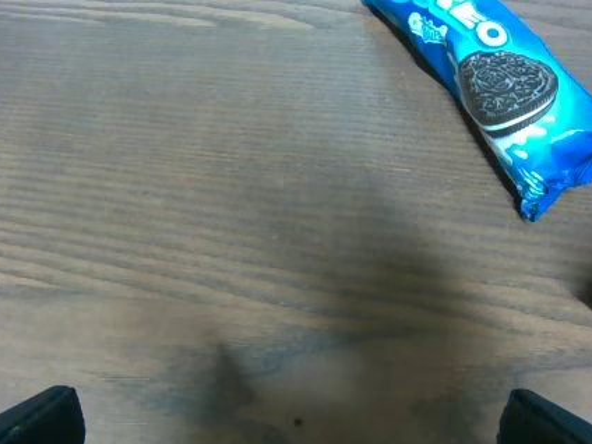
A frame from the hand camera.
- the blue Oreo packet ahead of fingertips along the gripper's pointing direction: 0.113 meters.
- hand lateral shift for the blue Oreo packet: 0.109 meters to the right.
